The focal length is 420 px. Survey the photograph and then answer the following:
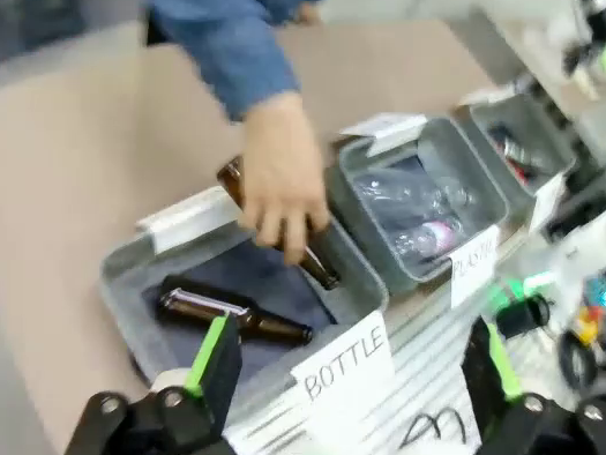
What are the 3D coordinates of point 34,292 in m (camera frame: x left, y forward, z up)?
(0.336, 0.444, -0.080)

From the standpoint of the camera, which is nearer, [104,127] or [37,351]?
[37,351]

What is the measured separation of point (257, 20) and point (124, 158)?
11.55 inches

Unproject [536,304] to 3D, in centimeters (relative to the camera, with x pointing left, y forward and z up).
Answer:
(-51.6, 82.0, -17.1)

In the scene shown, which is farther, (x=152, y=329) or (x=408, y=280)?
(x=408, y=280)

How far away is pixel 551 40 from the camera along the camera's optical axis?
5.915 ft

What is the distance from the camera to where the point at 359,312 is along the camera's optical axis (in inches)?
21.11

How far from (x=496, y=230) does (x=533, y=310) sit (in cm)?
33.1

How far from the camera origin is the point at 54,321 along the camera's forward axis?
1.446 ft

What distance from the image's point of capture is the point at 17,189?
0.485 metres

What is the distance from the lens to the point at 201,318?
0.476 meters

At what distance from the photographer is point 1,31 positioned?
132.6cm

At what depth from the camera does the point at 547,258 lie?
85.9 centimetres

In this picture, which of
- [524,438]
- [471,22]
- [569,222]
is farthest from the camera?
[471,22]

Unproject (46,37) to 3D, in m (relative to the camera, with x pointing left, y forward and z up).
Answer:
(1.176, 1.519, 0.860)

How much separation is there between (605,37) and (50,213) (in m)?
0.890

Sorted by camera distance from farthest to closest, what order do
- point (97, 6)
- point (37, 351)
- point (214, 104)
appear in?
point (97, 6)
point (214, 104)
point (37, 351)

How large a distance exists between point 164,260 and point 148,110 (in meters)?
0.254

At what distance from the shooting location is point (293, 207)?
0.415 m

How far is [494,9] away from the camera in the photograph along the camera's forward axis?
294.3 centimetres

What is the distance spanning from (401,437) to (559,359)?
517 millimetres

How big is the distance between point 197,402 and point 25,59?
2.030 m

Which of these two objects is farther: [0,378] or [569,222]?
[569,222]
